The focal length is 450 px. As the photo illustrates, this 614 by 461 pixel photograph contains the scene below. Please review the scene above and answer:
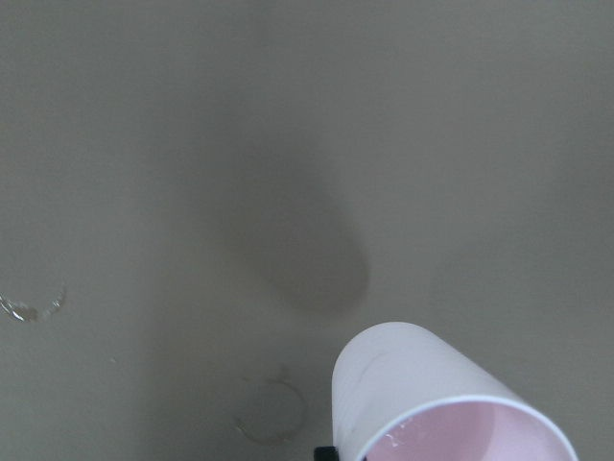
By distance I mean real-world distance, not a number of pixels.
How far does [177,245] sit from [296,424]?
0.13m

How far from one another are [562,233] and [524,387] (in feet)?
0.31

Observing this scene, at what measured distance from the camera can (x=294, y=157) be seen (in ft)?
0.81

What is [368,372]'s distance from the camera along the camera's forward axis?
0.573 ft

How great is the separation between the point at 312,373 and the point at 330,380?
0.01 meters

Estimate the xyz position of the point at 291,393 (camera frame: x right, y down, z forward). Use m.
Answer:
(-0.010, 0.096, 0.269)

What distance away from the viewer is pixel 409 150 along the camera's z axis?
248 millimetres

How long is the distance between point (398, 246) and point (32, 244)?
210 mm

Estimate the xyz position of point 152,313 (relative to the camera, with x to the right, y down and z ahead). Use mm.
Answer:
(-91, 47, 262)

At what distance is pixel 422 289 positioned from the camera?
0.26 metres

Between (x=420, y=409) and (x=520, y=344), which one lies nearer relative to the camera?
(x=420, y=409)

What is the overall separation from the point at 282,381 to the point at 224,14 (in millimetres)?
209

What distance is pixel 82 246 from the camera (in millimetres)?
256

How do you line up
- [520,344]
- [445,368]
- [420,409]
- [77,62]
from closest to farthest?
[420,409] < [445,368] < [77,62] < [520,344]

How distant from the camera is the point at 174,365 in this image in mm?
267

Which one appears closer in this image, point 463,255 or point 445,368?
point 445,368

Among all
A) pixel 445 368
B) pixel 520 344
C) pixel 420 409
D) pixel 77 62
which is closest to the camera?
pixel 420 409

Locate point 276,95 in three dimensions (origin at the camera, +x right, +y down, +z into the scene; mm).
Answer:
(-17, -75, 244)

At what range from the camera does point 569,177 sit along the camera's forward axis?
25.0cm

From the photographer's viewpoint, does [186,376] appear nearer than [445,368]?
No

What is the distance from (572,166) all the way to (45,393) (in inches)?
13.22

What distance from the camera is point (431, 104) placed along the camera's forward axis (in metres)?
0.24

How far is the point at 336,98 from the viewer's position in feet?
0.80
